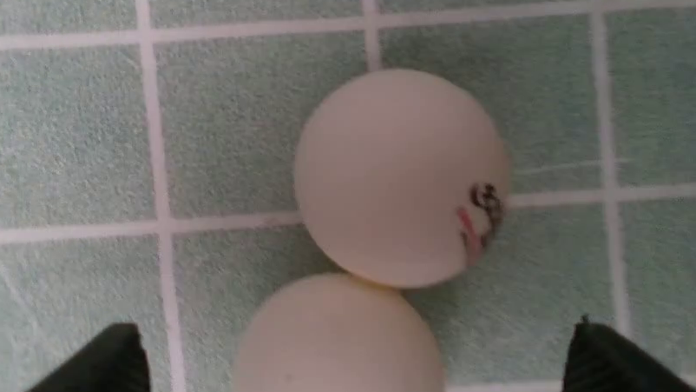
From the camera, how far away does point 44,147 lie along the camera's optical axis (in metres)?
0.163

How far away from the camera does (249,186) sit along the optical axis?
6.49 inches

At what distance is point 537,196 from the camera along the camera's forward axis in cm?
16.7

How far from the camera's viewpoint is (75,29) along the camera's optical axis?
0.163 meters

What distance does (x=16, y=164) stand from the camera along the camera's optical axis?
163 millimetres

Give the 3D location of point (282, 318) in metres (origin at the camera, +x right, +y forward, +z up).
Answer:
(-0.012, 0.143, -0.022)

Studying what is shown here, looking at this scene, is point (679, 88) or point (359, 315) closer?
point (359, 315)

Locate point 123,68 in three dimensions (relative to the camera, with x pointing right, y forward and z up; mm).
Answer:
(-47, 163, 27)

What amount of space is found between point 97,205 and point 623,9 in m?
0.118

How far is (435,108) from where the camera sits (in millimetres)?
135

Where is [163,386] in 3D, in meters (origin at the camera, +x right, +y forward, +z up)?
(-0.039, 0.167, -0.040)

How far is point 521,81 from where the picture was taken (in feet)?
0.545

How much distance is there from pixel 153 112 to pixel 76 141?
0.055 ft

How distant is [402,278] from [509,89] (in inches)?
2.07

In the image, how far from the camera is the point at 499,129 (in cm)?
16.7

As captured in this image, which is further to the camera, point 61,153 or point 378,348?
point 61,153

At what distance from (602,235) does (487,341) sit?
33 mm

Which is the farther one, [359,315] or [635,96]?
[635,96]

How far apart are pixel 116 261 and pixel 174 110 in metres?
0.034

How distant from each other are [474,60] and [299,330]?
0.224 ft

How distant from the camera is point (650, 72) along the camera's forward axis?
0.167 metres
